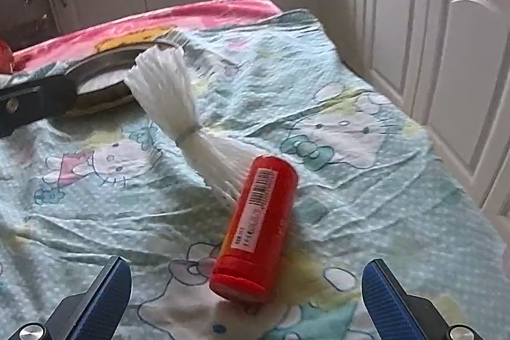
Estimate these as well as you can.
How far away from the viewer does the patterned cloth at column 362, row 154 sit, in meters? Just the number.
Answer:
0.269
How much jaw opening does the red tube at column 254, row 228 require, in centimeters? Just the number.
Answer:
3.4
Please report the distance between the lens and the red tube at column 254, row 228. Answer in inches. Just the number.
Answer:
7.4
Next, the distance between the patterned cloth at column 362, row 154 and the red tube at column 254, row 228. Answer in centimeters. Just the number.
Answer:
13.0
